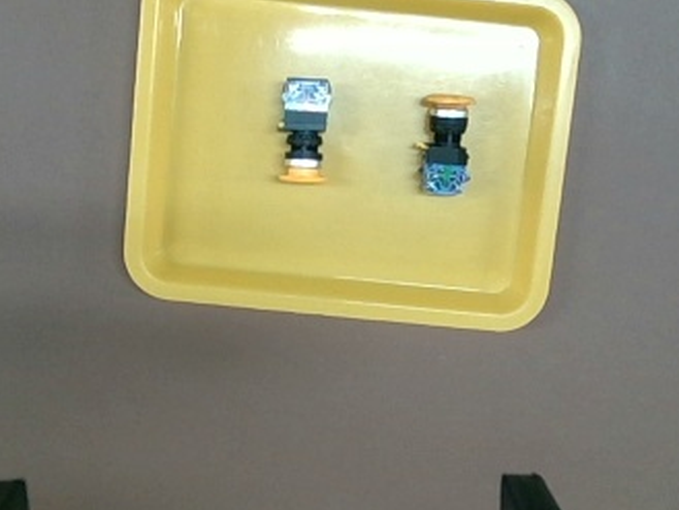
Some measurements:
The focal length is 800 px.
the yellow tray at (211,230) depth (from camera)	64.6 cm
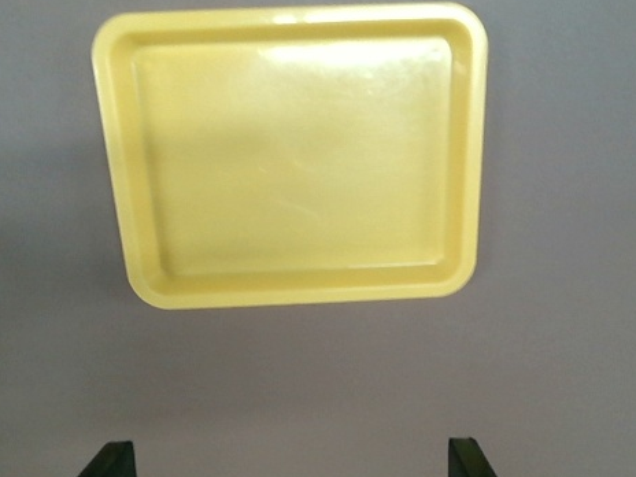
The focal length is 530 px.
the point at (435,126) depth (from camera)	49.4 cm
